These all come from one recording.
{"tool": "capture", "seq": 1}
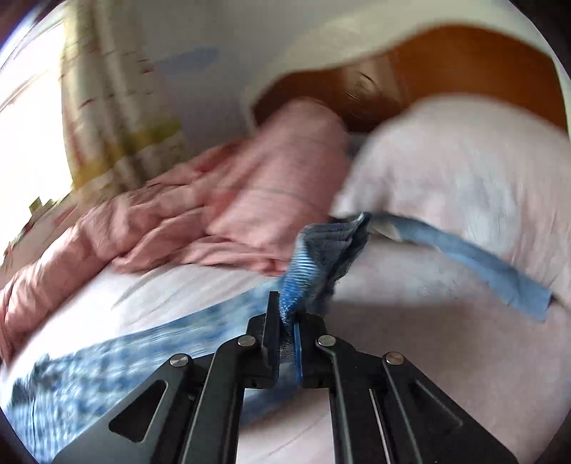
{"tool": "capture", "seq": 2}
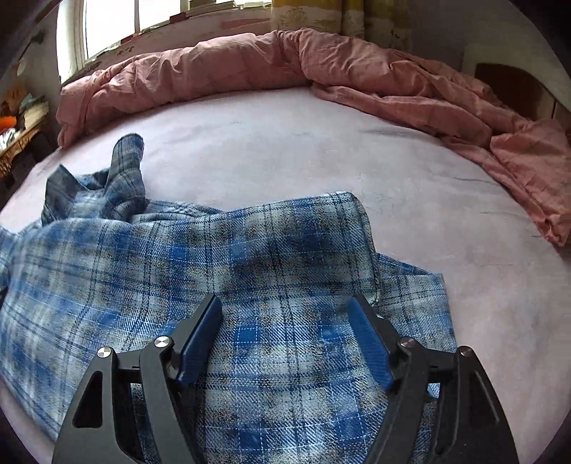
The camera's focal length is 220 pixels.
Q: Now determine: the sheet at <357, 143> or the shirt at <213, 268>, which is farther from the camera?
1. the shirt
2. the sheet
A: 2
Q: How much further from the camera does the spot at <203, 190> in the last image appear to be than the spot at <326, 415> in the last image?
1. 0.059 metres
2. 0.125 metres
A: 2
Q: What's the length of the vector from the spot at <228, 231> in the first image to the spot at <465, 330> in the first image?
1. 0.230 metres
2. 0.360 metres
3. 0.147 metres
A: 2
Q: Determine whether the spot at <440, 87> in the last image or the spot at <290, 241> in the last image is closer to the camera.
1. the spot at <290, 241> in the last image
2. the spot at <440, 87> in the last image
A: 1
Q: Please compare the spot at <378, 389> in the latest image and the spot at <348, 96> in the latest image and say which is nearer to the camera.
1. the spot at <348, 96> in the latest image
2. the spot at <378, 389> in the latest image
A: 2
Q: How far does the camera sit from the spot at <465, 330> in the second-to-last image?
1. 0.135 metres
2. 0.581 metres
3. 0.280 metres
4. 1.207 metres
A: 1
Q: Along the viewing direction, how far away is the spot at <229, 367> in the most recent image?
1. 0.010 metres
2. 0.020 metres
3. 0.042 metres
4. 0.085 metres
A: 4
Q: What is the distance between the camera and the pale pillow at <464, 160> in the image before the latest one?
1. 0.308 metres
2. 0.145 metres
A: 2
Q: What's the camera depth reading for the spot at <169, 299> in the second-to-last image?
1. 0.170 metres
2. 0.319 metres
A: 2
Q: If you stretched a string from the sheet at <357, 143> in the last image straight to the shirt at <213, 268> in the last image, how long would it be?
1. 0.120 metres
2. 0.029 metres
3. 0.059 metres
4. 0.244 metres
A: 4
